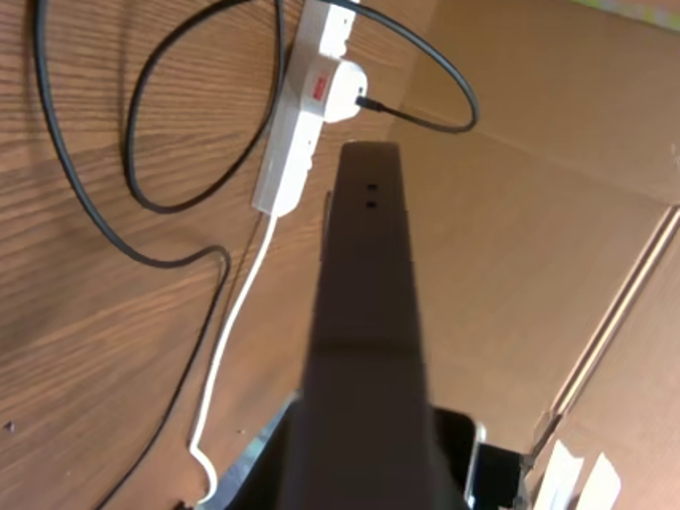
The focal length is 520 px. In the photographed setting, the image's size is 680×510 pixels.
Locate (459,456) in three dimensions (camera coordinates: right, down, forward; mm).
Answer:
(49, 82, 213)

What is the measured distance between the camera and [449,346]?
3.008ft

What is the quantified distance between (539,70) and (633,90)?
0.13 meters

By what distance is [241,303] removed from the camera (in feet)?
1.82

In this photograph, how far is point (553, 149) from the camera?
787 mm

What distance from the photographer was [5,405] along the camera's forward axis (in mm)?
288

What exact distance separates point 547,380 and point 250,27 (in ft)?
2.50

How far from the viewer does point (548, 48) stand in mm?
759

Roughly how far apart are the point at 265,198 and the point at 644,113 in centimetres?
59.2

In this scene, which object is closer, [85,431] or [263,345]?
[85,431]

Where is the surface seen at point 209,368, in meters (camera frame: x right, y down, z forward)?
(-0.138, 0.120, 0.547)

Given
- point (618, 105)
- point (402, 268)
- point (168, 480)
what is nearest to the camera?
point (402, 268)

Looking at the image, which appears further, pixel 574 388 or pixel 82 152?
pixel 574 388

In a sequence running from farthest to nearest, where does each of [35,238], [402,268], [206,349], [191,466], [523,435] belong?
[523,435]
[191,466]
[206,349]
[35,238]
[402,268]

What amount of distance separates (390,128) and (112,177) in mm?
620

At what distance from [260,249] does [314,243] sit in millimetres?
181

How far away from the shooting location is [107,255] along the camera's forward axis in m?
0.32

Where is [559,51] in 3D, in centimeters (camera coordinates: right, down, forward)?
(32.2, -29.8, 75.5)

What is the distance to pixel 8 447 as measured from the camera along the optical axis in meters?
0.31

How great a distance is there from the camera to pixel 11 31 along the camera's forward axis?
0.20 metres

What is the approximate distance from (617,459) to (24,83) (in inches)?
38.90

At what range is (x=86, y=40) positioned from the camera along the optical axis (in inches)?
9.26
